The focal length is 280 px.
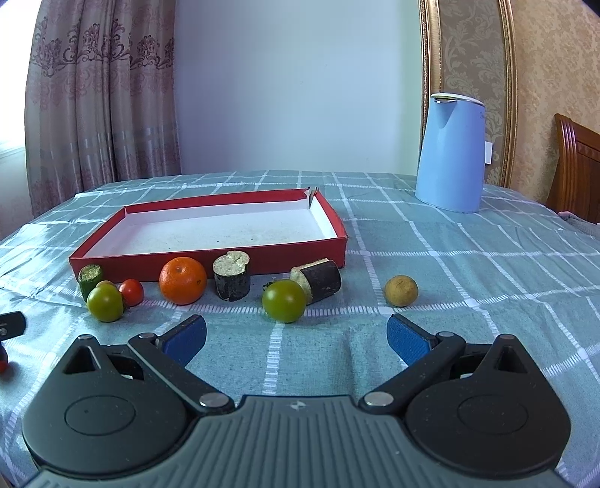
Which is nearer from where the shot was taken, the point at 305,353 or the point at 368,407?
the point at 368,407

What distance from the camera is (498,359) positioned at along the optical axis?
65 mm

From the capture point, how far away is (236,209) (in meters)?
0.440

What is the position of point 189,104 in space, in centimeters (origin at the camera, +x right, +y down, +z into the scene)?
(-57.5, -77.7, 126.6)

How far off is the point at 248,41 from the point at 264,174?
2.864 ft

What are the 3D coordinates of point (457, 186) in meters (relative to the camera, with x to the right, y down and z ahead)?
(0.312, -0.127, 0.476)

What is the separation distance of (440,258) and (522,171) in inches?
40.58

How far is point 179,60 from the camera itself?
3.805 feet

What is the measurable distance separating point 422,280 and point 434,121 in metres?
0.378

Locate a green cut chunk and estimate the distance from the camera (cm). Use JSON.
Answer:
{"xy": [89, 277], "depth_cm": 22.7}

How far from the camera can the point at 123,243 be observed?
1.150 ft

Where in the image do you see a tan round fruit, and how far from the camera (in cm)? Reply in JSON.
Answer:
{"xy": [401, 290], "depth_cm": 22.9}

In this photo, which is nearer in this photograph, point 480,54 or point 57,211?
point 57,211

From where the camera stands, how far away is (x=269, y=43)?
1.035 meters

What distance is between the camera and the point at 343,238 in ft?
0.930

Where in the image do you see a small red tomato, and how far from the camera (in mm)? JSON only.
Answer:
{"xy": [131, 292], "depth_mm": 226}

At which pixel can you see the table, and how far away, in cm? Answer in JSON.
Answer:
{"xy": [468, 270], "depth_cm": 28.7}

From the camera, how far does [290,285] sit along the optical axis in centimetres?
21.7

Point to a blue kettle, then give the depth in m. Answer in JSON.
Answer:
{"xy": [450, 149], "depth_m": 0.460}

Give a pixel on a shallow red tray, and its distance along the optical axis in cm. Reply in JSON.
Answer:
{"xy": [207, 262], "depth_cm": 26.6}

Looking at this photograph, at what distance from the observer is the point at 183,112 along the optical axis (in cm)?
129.7

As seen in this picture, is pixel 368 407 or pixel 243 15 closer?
pixel 368 407

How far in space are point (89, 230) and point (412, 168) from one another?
117.0 cm
